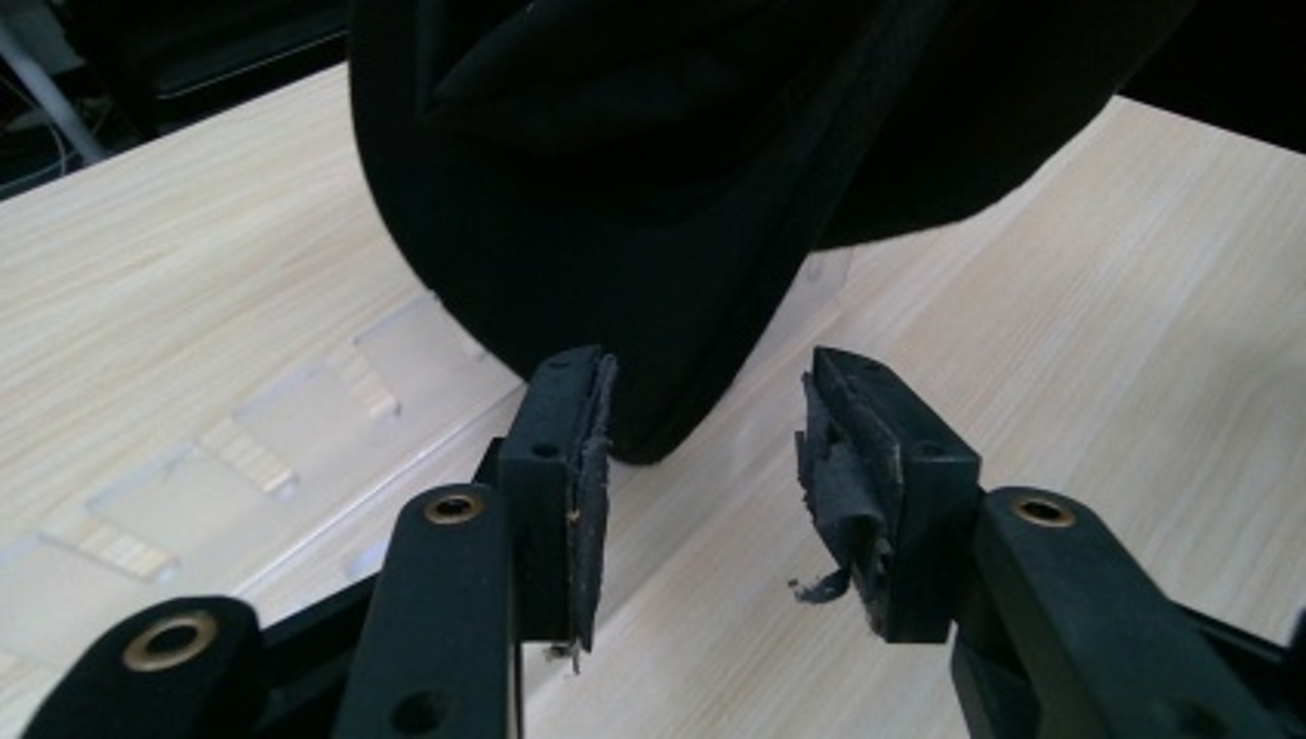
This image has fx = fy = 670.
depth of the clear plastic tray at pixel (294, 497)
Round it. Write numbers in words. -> twenty-two centimetres
